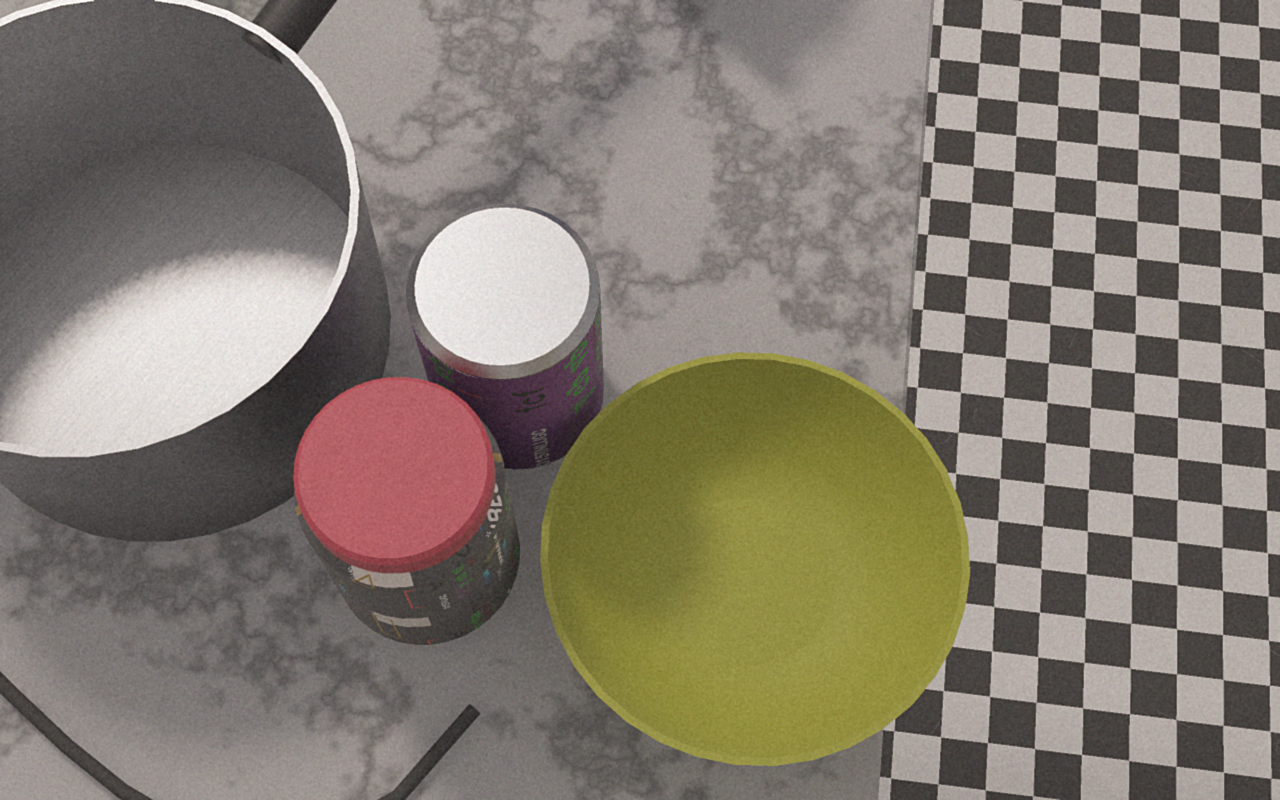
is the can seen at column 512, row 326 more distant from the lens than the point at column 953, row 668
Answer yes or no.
No.
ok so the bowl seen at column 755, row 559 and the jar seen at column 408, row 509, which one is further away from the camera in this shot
bowl
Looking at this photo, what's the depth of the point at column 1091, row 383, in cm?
163.5
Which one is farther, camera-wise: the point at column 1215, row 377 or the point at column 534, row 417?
point at column 1215, row 377
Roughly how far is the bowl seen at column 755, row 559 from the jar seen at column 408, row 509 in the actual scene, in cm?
17.3
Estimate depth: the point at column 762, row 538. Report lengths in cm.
70.3
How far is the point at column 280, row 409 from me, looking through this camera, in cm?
63.5
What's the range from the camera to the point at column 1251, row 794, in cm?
148.8
